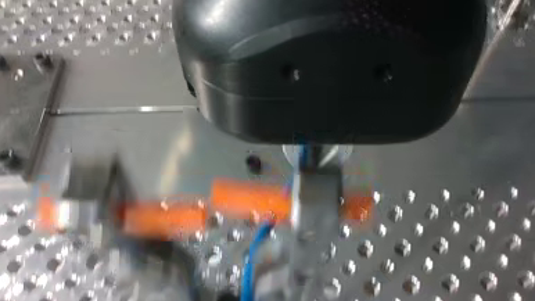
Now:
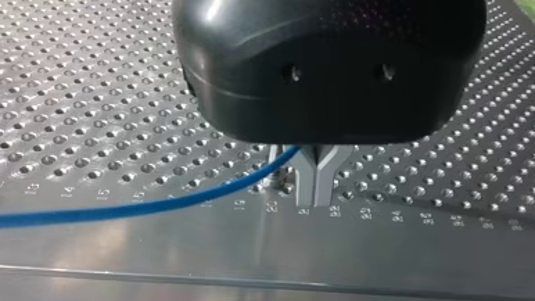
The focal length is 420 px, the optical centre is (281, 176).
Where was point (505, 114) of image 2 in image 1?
out of view
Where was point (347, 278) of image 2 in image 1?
out of view
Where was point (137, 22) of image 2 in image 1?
out of view
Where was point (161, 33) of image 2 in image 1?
out of view
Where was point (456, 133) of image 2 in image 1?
out of view
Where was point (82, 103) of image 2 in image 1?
out of view
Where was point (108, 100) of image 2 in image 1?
out of view
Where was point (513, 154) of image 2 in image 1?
out of view
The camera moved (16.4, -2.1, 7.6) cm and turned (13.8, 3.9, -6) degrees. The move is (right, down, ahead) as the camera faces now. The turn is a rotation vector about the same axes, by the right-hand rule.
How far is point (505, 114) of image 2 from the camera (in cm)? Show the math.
In image 1: out of view, so can't triangulate
Depth ≈ 37.5 cm
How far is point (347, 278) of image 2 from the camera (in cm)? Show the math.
In image 1: out of view, so can't triangulate
Depth ≈ 22.9 cm
